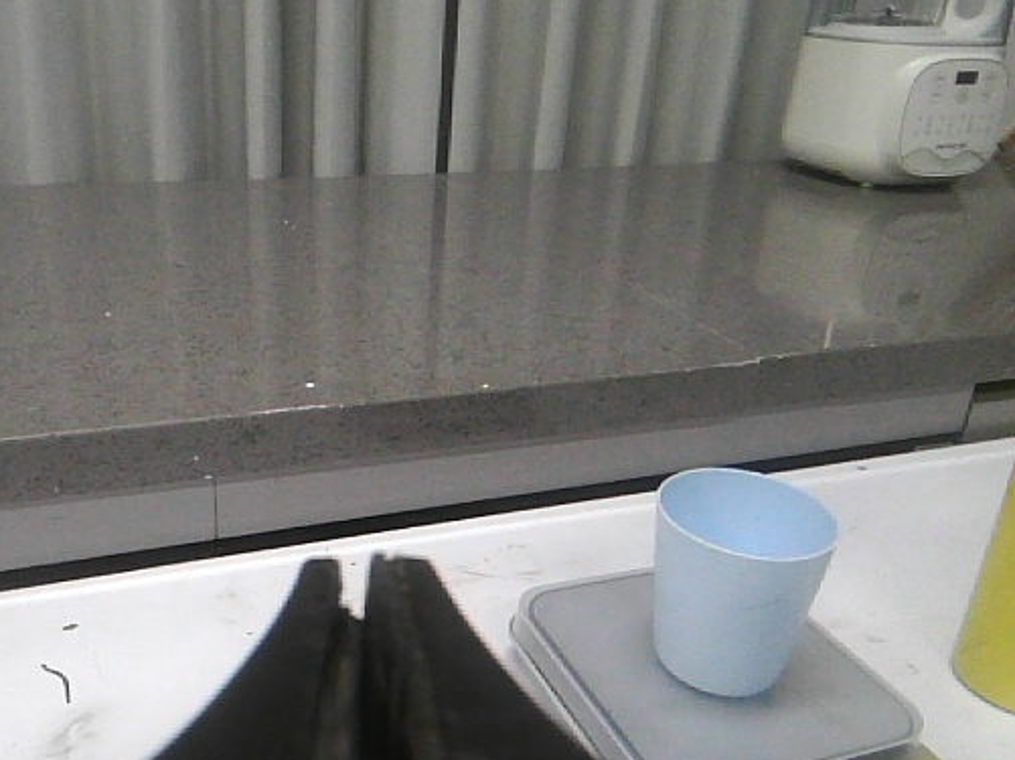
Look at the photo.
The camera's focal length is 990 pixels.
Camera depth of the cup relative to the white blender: closer.
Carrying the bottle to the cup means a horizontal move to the left in the frame.
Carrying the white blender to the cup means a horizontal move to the left in the frame.
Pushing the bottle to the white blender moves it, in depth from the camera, farther
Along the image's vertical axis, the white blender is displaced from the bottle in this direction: up.
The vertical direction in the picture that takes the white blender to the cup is down.
